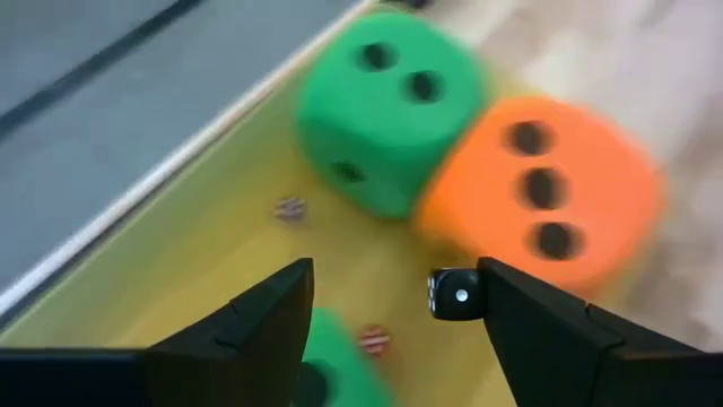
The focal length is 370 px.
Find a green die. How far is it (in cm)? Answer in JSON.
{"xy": [395, 91], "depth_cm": 17.0}
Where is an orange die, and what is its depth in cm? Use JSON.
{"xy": [543, 197], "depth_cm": 14.8}
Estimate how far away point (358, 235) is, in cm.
23.0
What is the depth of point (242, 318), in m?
0.067
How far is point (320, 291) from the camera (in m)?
0.217
